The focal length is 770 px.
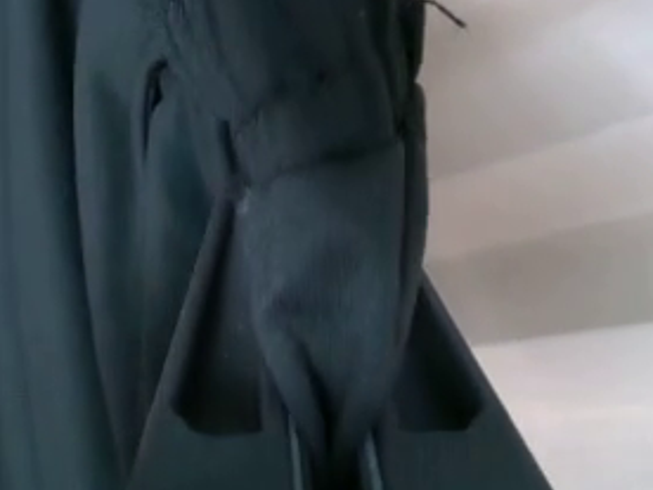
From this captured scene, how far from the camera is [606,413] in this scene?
0.664 meters

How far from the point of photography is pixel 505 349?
711mm

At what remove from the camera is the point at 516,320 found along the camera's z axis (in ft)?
2.265

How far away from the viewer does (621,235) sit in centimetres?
61.3

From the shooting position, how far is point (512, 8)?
606 mm

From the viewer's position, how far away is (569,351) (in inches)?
26.32
